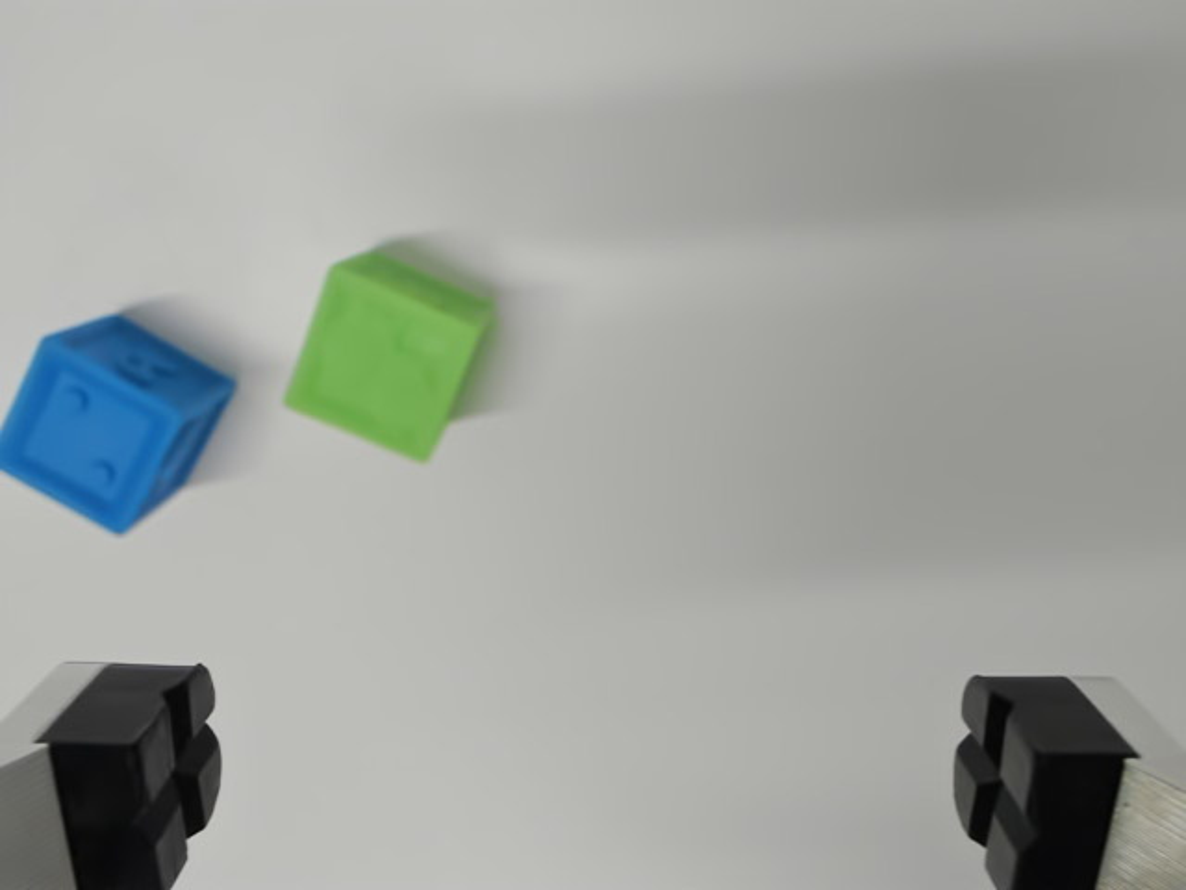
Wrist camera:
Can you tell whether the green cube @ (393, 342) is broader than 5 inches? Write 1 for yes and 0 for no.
0
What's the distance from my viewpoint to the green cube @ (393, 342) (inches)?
12.9
